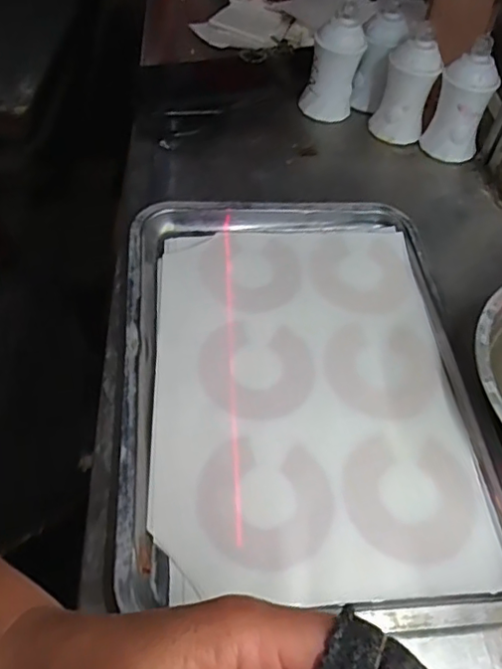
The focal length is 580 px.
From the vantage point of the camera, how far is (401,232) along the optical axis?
20.63 inches

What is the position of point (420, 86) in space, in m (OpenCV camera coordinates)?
(0.178, -0.259, 0.589)

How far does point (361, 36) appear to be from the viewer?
59.5cm

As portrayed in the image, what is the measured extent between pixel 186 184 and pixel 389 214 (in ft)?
0.65

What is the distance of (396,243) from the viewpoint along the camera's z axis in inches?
20.38

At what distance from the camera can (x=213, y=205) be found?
1.683ft

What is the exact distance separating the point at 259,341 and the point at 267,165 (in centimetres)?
22.4

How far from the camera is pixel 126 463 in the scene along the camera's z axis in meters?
0.37

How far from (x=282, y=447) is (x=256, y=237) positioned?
0.20 m

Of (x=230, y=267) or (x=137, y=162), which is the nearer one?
(x=230, y=267)

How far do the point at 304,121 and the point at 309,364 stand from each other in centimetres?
32.6

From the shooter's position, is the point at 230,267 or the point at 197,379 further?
the point at 230,267

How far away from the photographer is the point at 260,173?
0.58 meters

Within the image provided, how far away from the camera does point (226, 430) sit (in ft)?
1.30

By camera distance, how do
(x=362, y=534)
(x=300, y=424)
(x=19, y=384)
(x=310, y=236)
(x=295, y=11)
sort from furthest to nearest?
(x=19, y=384), (x=295, y=11), (x=310, y=236), (x=300, y=424), (x=362, y=534)

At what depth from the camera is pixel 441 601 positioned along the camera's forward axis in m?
0.35

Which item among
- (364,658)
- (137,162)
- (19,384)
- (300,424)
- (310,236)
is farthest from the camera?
(19,384)

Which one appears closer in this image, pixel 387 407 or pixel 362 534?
pixel 362 534

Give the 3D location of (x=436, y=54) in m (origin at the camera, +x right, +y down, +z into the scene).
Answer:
(0.189, -0.285, 0.571)

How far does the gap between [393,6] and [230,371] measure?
1.458 ft

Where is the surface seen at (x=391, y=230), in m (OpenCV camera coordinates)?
(0.129, -0.096, 0.525)

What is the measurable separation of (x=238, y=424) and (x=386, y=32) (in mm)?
467

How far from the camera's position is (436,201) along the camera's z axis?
1.982 feet
